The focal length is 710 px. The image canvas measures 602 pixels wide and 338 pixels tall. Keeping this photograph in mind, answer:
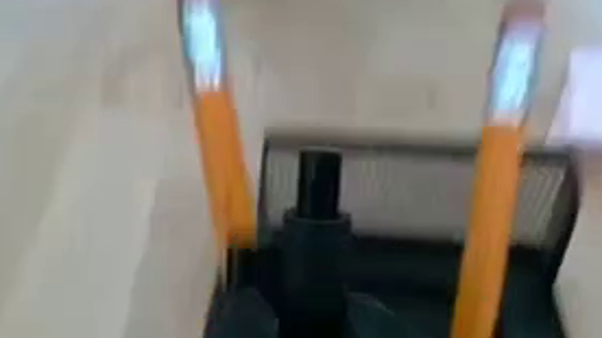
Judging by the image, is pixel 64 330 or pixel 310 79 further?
pixel 310 79

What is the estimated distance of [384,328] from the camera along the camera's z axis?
0.091m

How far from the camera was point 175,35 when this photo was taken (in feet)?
1.293

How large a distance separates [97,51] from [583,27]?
0.271 m

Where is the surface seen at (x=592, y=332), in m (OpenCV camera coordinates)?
(0.100, 0.057, 0.250)

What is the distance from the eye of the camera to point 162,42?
38.8cm

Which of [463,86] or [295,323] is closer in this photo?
[295,323]

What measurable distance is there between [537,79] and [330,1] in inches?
5.14

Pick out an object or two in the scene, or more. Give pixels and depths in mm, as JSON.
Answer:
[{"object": "dark pen", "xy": [317, 199], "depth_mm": 94}]

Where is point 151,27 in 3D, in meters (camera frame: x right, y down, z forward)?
(-0.086, -0.080, 0.400)

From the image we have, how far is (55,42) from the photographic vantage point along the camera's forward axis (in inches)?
15.16

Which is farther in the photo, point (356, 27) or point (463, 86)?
point (356, 27)

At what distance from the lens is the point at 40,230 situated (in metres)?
0.277

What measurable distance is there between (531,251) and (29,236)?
7.41 inches

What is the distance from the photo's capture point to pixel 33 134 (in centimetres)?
32.3

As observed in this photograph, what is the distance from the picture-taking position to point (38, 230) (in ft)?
0.907

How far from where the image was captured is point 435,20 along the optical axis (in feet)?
1.356
